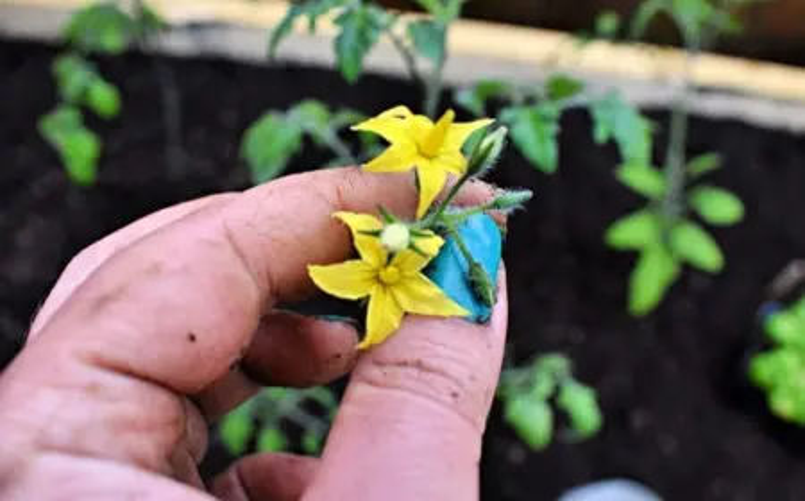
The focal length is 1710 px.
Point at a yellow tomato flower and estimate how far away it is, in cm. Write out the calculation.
Position in the image: (385, 280)
Edge pixels: (312, 265), (466, 315)
Size in pixels = √((466 − 312)² + (315 − 265)²) = 162 px
Actual size ≈ 2.3 cm
Distance from the camera = focal length × actual size ÷ size in pixels = 1710 × 2.3 ÷ 162 = 24.3 cm
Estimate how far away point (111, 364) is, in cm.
23.1
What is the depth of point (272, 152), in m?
0.349
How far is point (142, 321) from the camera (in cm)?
23.3
